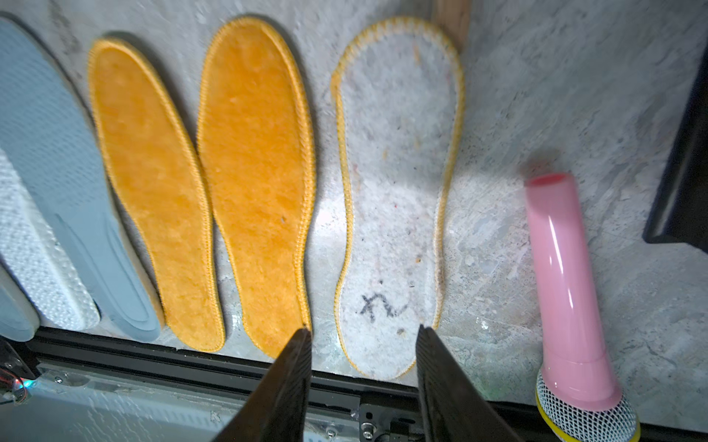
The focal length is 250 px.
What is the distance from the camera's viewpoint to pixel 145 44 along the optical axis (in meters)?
0.144

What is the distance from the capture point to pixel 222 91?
0.144m

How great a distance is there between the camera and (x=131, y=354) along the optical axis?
0.906 ft

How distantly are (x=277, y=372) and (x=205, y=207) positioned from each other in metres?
0.138

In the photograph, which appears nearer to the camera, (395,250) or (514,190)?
(514,190)

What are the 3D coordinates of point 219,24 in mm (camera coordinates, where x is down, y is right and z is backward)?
(-99, -77, -136)

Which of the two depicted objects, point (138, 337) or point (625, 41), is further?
point (138, 337)

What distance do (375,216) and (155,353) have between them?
0.282m

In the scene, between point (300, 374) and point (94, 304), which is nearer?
point (300, 374)

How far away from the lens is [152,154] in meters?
0.165

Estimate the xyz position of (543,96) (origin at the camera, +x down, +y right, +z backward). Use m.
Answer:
(-0.059, 0.094, -0.128)

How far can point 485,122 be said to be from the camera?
13.6cm

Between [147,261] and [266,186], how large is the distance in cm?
14.3

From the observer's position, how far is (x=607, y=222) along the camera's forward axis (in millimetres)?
145

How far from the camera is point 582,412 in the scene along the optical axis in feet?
0.472

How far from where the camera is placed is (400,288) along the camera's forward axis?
182mm

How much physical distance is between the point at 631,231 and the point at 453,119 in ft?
0.402
